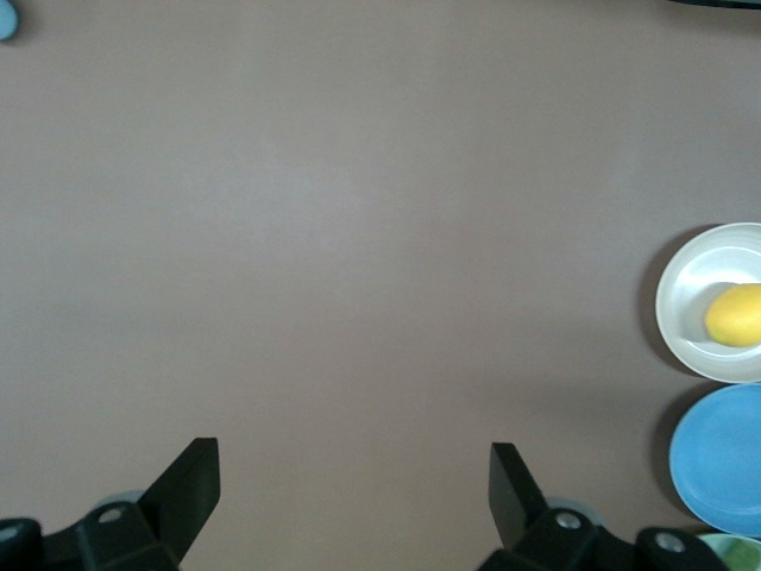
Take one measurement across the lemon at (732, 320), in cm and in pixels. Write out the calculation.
Real size: about 7.0 cm
Edges: (732, 287), (732, 346)
Size in pixels = 346 - 287 = 59 px
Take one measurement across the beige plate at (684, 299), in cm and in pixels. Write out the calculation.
Real size: about 18.4 cm
Edges: (708, 230), (708, 377)
Size in pixels = 377 - 230 = 147 px
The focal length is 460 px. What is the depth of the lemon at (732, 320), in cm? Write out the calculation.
Distance = focal length * real size / size in pixels = 460 * 7.0 / 59 = 54.6 cm
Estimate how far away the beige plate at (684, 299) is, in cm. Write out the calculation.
Distance = focal length * real size / size in pixels = 460 * 18.4 / 147 = 57.6 cm
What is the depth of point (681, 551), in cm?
9.2
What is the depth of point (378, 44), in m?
0.598
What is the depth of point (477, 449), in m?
0.625
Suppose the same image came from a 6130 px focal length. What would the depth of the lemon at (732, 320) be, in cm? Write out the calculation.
Distance = focal length * real size / size in pixels = 6130 * 7.0 / 59 = 727.3 cm
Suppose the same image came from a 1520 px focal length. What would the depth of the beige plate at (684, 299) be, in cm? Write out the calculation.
Distance = focal length * real size / size in pixels = 1520 * 18.4 / 147 = 190.3 cm
